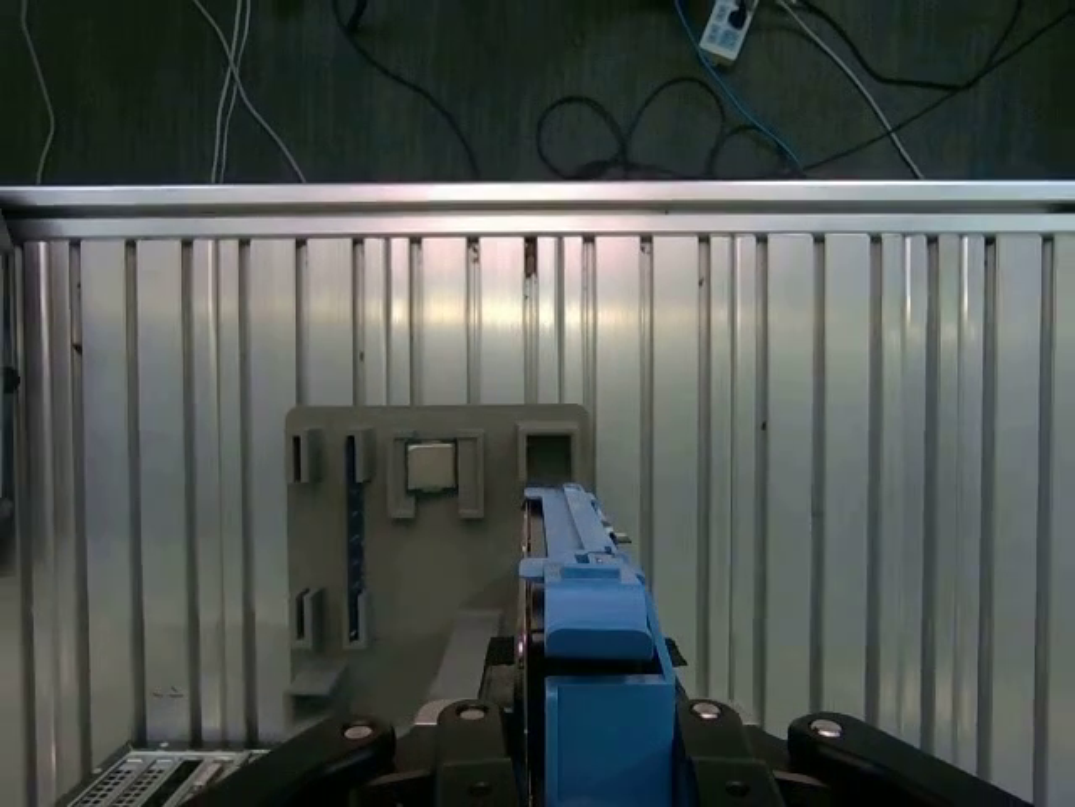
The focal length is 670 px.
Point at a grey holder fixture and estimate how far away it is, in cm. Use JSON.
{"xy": [361, 580], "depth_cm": 45.3}
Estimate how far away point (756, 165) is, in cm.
129.7
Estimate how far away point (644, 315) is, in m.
0.468
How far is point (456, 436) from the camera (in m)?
0.449
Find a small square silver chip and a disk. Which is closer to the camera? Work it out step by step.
Small square silver chip: pixel (432, 466), depth ~ 44.8 cm
Disk: pixel (583, 580), depth ~ 13.0 cm
Comparison: 13.0 < 44.8
Closer: disk
